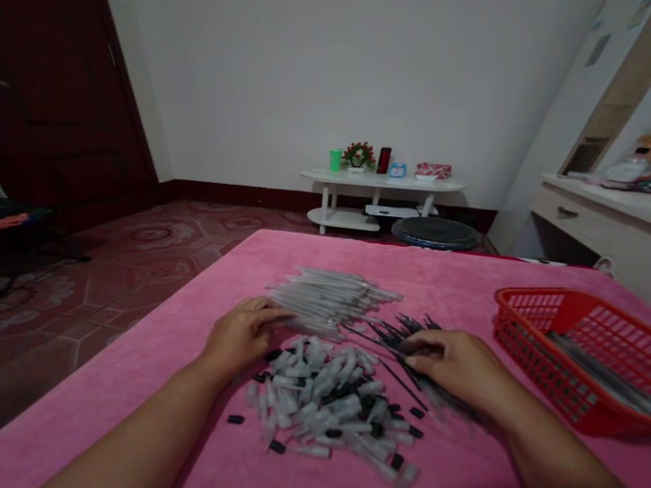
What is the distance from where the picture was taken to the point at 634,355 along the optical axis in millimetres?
363

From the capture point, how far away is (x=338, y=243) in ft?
2.364

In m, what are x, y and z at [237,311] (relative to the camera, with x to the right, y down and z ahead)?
(-0.104, 0.107, 0.347)

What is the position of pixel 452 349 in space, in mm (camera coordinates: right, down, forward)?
(122, 136, 285)

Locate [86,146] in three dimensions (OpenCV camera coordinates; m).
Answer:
(-1.550, -0.840, 1.884)

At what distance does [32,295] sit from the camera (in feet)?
4.284

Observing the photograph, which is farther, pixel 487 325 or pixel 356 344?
pixel 487 325

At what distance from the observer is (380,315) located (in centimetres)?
46.5

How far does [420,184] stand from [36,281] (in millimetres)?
2200

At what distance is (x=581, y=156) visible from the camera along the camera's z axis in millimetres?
1255

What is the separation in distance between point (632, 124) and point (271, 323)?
1.621m

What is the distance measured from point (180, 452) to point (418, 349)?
0.844ft

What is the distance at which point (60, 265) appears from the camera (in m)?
1.605

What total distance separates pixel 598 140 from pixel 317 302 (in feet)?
4.923

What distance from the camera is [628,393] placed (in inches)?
12.91

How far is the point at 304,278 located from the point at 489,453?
0.348m

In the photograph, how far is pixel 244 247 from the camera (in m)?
0.664

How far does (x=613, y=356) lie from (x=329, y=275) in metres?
0.407

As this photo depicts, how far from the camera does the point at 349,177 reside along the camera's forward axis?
6.334 feet
